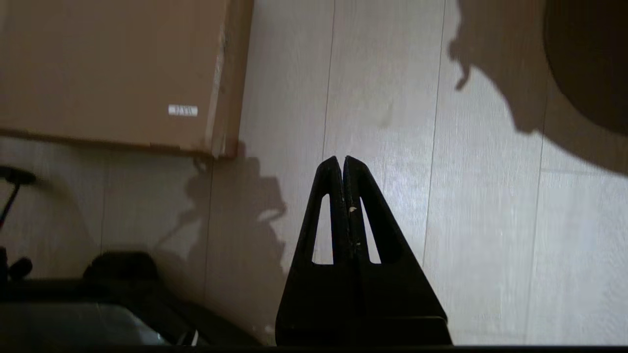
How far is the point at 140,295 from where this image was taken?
0.396 m

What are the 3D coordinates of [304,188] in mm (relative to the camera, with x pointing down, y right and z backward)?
(20, -20, -597)

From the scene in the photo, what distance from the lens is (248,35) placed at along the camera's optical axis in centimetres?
60.9

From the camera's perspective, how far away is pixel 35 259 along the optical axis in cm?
61.2

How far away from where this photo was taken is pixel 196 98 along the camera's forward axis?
465 mm

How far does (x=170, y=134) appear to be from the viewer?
0.460m

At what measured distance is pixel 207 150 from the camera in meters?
0.461

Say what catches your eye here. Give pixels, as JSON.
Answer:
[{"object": "shoebox", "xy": [108, 69]}]

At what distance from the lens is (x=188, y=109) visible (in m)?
0.464

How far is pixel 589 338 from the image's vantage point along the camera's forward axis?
549 mm
